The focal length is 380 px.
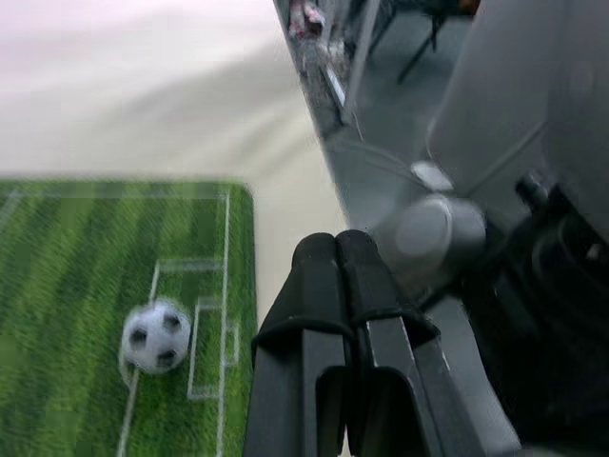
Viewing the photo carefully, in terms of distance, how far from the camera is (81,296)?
0.15 meters

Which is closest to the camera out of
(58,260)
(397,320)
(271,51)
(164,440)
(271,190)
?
(397,320)

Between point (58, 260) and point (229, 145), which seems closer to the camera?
point (58, 260)

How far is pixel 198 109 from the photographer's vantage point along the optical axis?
0.27 meters

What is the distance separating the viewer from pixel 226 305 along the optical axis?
0.504 ft

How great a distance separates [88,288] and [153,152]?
10.2 cm

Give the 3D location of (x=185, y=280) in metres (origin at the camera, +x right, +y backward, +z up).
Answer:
(-0.051, -0.161, -0.022)

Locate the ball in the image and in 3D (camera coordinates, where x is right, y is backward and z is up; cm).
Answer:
[154,335], at (-5.3, -13.1, -3.7)

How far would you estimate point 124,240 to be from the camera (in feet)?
0.57

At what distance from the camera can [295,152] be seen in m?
0.24

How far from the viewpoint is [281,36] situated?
38.1 cm

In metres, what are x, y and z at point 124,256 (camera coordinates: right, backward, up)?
(-0.081, -0.168, -0.012)

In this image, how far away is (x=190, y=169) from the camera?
0.22 meters

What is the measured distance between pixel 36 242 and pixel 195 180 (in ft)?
0.27

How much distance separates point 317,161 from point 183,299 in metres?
0.12

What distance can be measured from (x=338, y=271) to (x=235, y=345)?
8.1 centimetres

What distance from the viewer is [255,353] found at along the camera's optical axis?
2.55 inches

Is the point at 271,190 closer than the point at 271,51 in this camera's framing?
Yes
